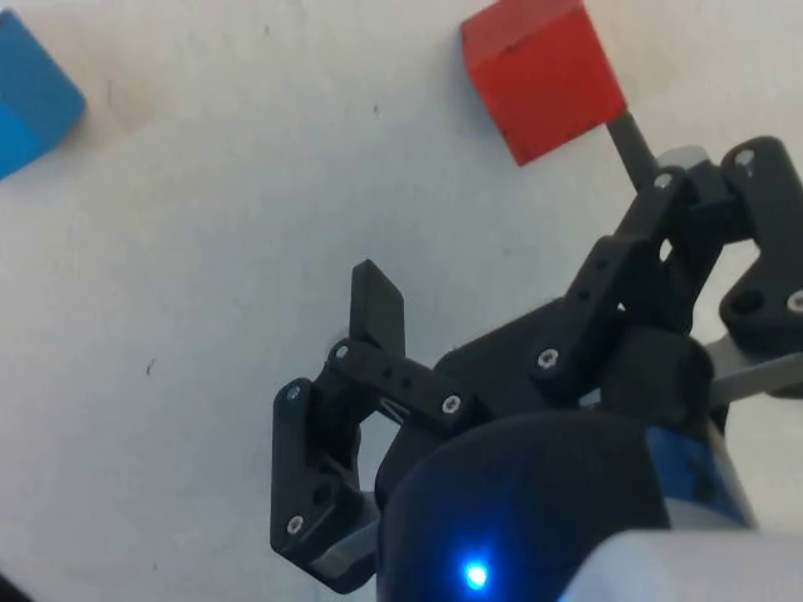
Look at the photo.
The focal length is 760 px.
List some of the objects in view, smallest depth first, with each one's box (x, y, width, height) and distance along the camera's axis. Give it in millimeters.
- red cube: [462, 0, 165, 166], 293 mm
- blue cube: [0, 10, 85, 168], 324 mm

